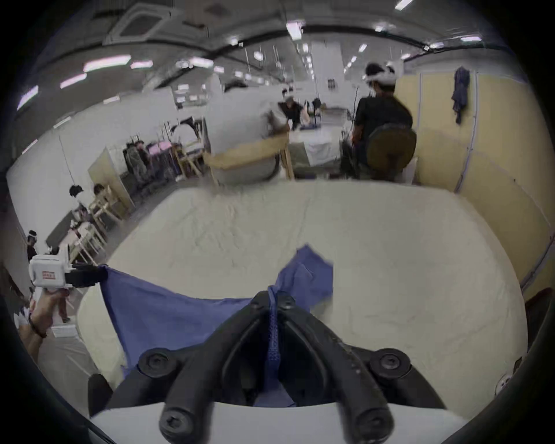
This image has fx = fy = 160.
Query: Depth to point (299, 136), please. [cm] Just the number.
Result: 183.1
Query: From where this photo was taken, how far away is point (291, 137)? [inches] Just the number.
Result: 72.3
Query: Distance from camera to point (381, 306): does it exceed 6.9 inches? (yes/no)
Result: Yes
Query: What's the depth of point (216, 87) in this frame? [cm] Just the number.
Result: 549.7
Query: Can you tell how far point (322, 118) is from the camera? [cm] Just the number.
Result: 484.7
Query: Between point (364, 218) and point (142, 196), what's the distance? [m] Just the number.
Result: 4.079
